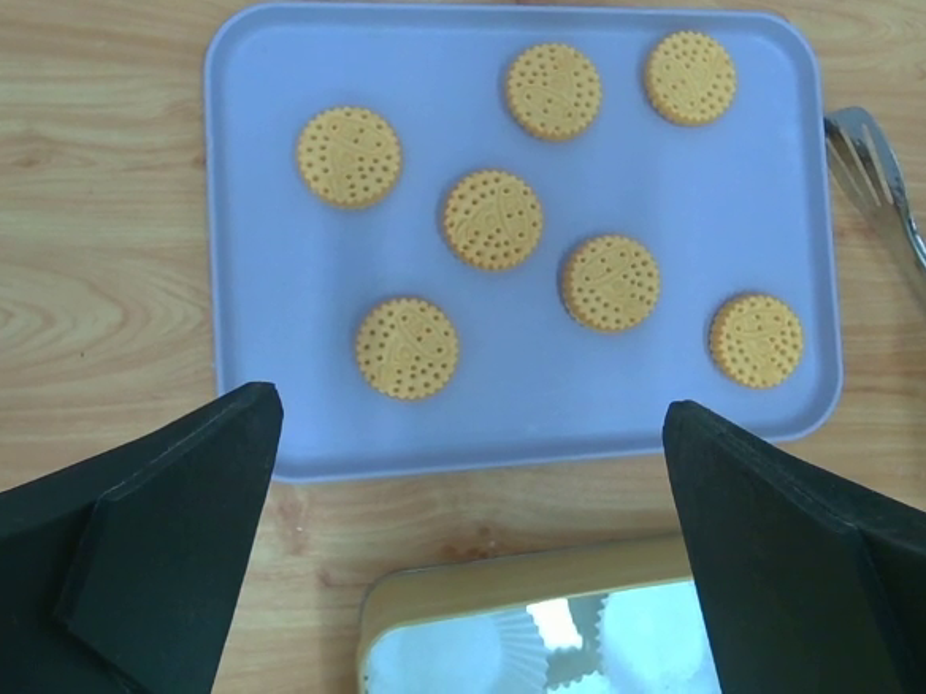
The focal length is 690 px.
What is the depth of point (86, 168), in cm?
31.1
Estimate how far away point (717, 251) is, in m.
0.35
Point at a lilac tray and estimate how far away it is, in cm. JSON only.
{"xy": [560, 392], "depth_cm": 33.7}
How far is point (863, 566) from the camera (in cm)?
7.2
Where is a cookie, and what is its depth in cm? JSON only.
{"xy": [349, 156], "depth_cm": 32.1}
